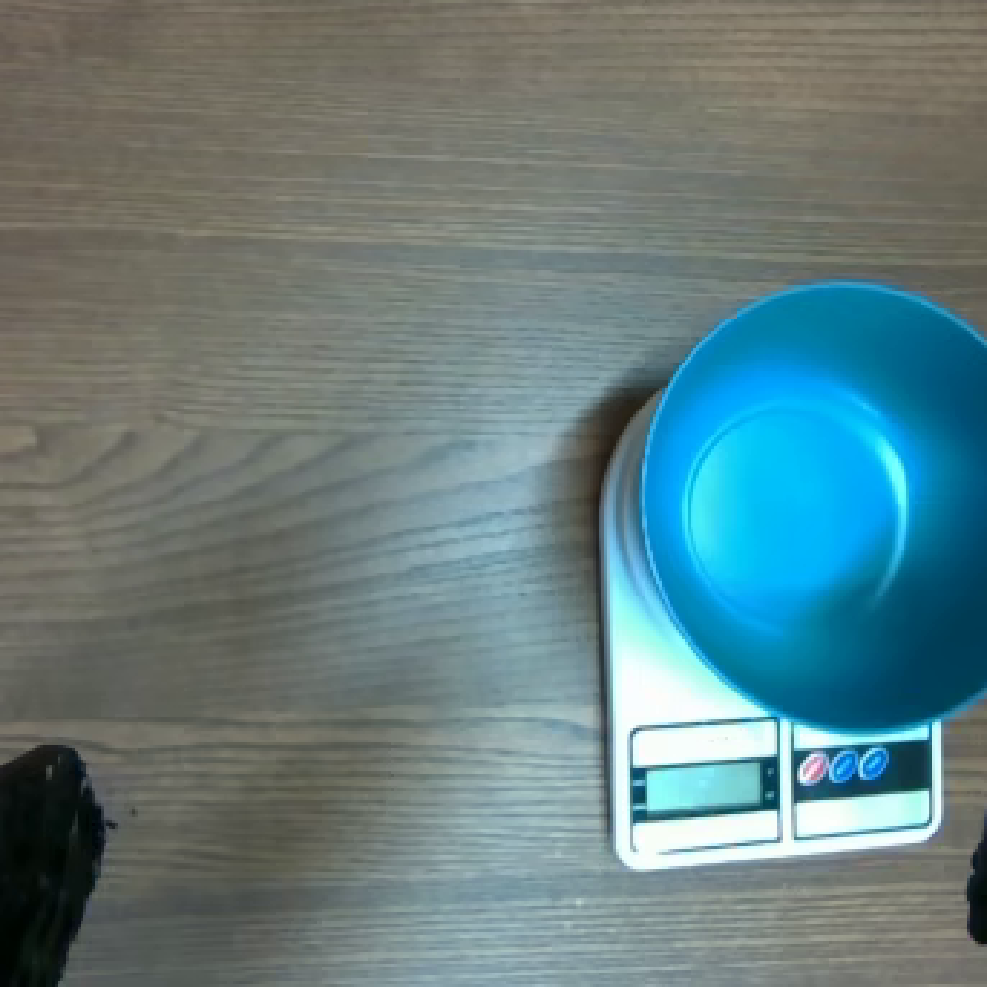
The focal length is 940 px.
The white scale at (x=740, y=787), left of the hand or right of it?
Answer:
right
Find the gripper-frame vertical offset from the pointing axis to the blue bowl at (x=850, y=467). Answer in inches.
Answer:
down by 4.3 inches
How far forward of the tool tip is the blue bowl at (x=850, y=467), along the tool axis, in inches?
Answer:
11.9 inches
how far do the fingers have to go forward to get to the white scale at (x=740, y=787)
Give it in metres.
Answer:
0.233 metres
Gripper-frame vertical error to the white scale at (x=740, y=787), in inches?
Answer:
down by 9.0 inches
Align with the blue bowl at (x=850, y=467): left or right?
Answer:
right
